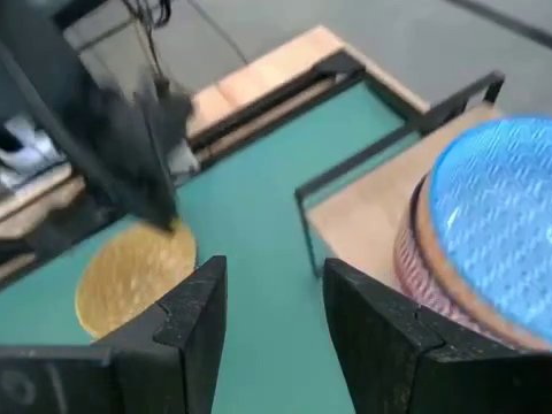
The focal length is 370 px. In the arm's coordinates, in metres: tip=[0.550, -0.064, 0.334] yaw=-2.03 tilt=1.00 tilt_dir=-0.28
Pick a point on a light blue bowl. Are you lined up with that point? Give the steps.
Light blue bowl: at (520, 219)
Spot straight below the gripper: (342, 413)
Error right in the image: about 0.112 m
Error up in the image: about 0.056 m
Image right, in the arm's axes = (cos(yaw), sin(yaw)) = (cos(-2.03), sin(-2.03)) = (-0.443, -0.896)
Image up, in the arm's axes = (-sin(yaw), cos(yaw)) = (0.896, -0.443)
Move = error right * image right + error up * image up = 0.112 * (-0.443, -0.896) + 0.056 * (0.896, -0.443) = (0.001, -0.125) m
Target = tip + move = (0.550, -0.064) + (0.001, -0.125) = (0.551, -0.189) m
Distance to move = sqrt(0.001^2 + (-0.125)^2) = 0.125 m
Lined up (within 0.02 m)? 0.125 >= 0.02, so no
